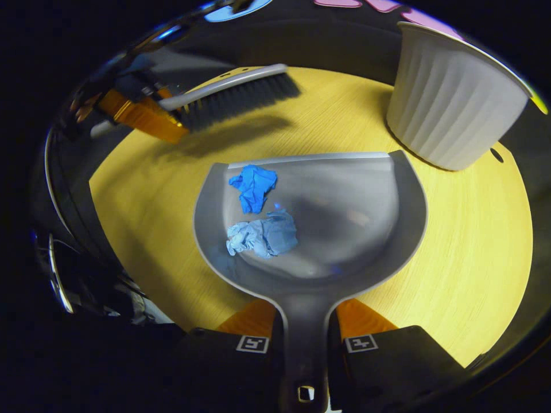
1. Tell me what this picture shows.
A gripper holds a grey dustpan with two crumpled blue pieces in it over a round yellow table, with a brush and a pale ribbed container nearby.
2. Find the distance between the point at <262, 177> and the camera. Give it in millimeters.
177 mm
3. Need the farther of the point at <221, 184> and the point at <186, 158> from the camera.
the point at <186, 158>
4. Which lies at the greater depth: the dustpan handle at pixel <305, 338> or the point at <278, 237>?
the point at <278, 237>
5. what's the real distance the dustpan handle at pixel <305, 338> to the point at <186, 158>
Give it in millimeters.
291 mm
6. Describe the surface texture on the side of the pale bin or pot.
Ribbed, with wavy ridges
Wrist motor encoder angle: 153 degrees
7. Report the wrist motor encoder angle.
153 degrees
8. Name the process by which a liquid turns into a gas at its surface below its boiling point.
The process is called evaporation.
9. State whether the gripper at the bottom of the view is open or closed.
It is closed around the dustpan's handle.
